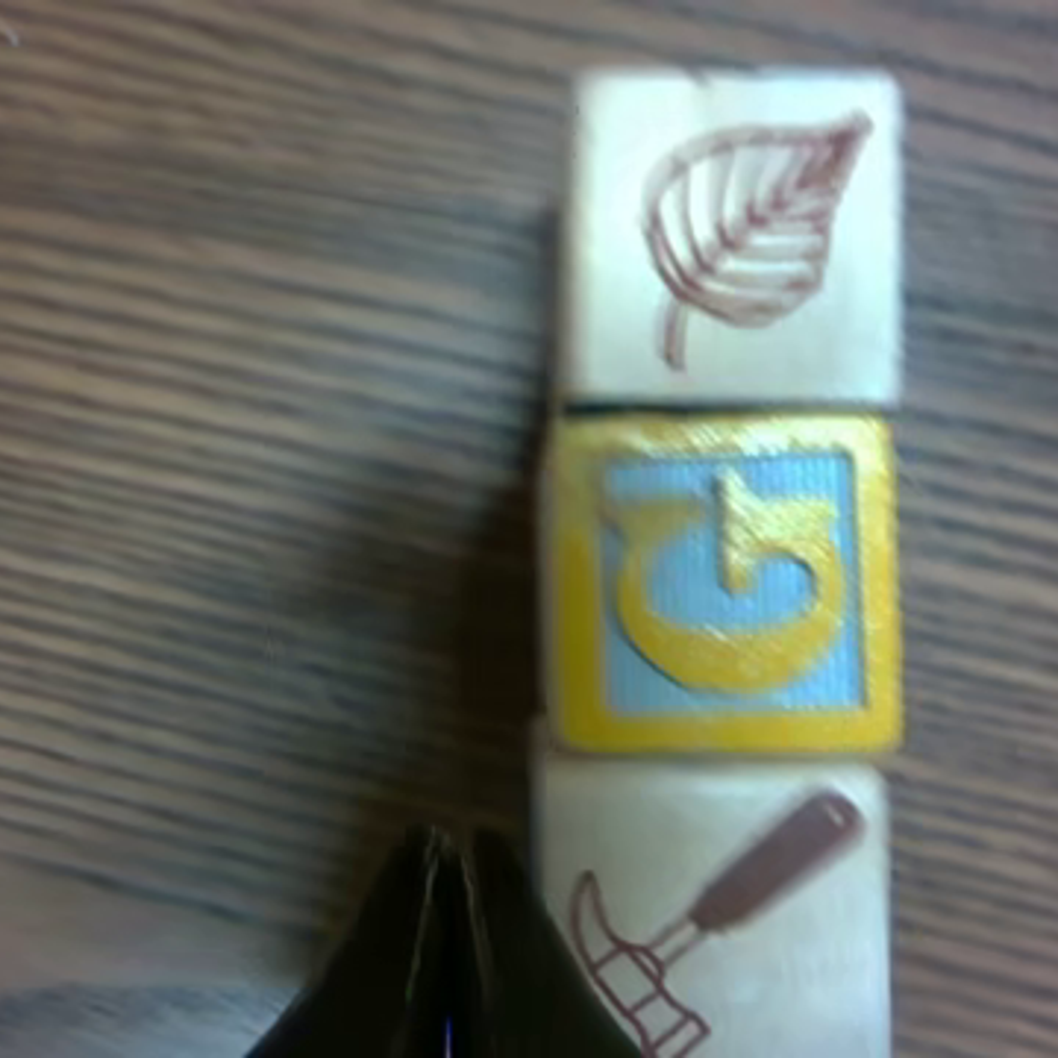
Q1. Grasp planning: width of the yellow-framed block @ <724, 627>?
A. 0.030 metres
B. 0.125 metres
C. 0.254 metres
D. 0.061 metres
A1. A.

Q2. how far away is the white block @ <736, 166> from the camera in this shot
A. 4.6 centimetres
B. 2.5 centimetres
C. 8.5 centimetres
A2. C.

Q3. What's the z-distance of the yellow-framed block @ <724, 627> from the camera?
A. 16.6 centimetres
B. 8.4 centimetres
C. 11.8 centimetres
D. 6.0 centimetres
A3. B.

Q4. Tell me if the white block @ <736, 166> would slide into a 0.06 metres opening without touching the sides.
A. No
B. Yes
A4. B.

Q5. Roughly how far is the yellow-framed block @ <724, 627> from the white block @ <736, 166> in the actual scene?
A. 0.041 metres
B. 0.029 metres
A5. A.

